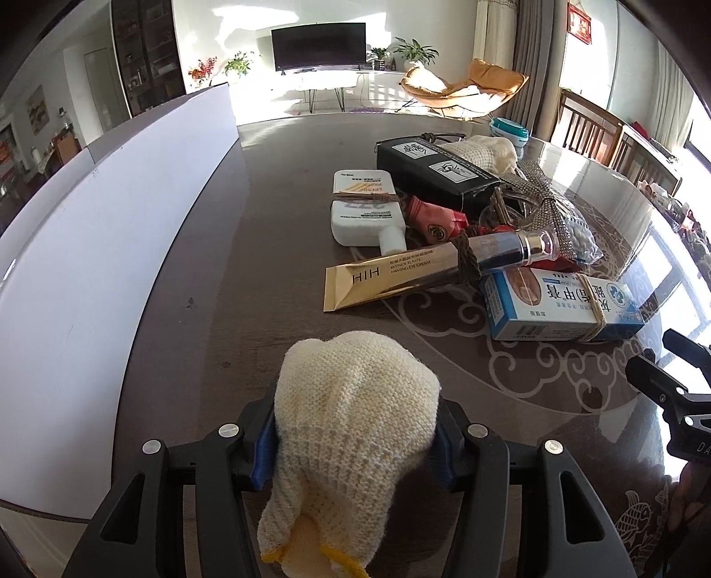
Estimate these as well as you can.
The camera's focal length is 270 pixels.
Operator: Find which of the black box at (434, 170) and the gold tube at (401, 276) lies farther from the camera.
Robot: The black box
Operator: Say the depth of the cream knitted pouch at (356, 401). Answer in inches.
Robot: 3.2 inches
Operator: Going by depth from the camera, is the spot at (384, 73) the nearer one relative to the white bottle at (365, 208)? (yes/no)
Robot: No
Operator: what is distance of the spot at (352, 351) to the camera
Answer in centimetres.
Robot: 9.2 centimetres
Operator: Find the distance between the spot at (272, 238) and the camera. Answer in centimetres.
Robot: 19.0 centimetres
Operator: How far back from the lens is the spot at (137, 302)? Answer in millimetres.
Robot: 144 millimetres
